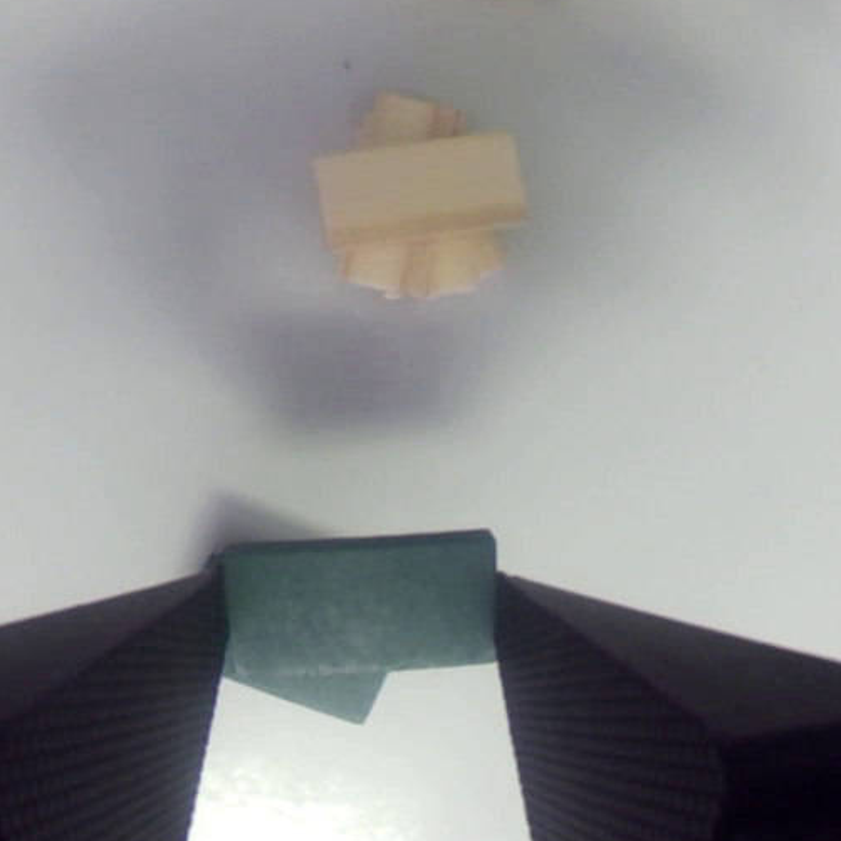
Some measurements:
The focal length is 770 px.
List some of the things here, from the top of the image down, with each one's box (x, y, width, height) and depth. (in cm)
1. light wooden block: [314, 134, 213, 116]; 14.5 cm
2. light wooden block: [341, 243, 72, 54]; 14.8 cm

